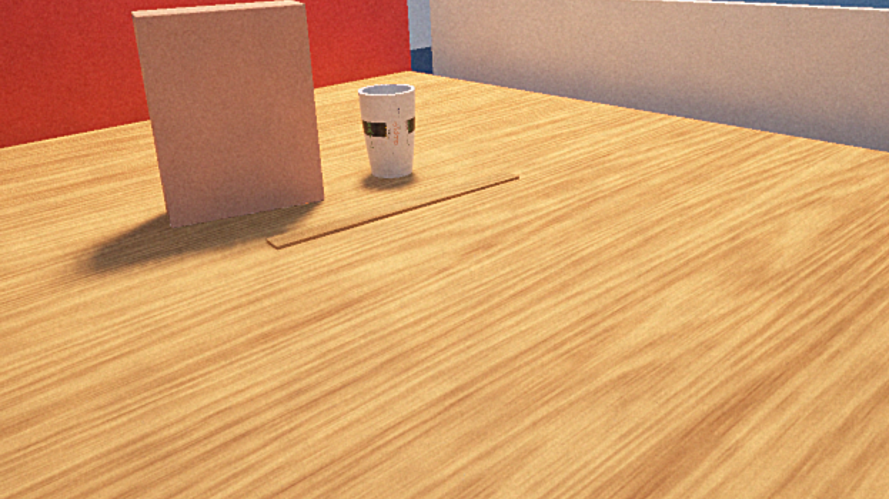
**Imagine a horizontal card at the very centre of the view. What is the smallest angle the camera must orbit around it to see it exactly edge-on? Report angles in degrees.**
24

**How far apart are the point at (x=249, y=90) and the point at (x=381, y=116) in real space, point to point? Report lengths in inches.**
6.1

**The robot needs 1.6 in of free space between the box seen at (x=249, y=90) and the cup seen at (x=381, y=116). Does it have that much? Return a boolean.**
True

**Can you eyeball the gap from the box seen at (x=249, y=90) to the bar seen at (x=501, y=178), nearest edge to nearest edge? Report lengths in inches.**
2.5

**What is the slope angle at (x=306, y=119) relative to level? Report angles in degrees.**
90

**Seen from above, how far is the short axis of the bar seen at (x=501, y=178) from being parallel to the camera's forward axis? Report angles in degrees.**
37

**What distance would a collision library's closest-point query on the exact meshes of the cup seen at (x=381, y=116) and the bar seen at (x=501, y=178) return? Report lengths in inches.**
2.9

